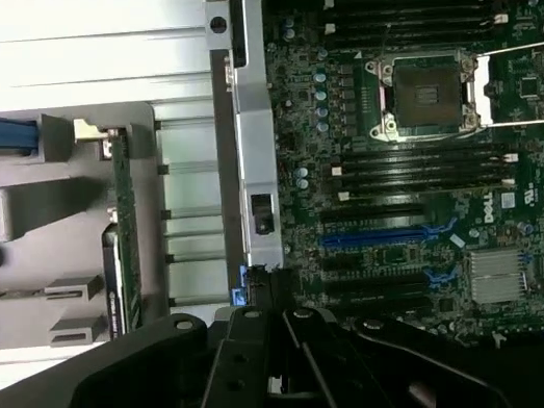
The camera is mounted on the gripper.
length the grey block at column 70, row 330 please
It's 42 mm long.

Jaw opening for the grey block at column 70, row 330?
Close to 21 mm.

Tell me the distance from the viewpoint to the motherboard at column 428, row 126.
Roughly 347 mm from the viewpoint.

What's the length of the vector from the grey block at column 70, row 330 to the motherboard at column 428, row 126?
About 345 mm.

